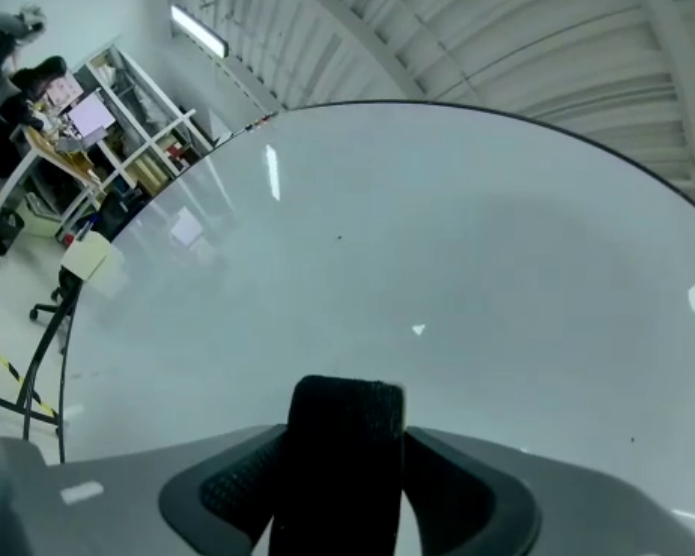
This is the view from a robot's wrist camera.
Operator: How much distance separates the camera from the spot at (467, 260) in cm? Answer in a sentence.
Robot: The z-distance from the camera to the spot at (467, 260) is 16.5 centimetres.
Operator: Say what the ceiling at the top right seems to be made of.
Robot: It seems to be made of ribbed or corrugated metal panels.
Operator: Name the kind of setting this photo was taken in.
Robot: An indoor workspace or workshop
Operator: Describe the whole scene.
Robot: A glossy, pale surface with a dark rim fills most of the view, with a few small marks and reflections on it. A black gripper reaches in from the bottom edge. Behind the surface, a cluttered desk and shelves stand at the upper left, and a ribbed ceiling is at the upper right.
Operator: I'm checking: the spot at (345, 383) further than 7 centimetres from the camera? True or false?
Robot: true
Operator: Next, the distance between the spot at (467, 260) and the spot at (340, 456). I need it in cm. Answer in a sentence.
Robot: The distance separating the spot at (467, 260) and the spot at (340, 456) is roughly 15.7 centimetres.
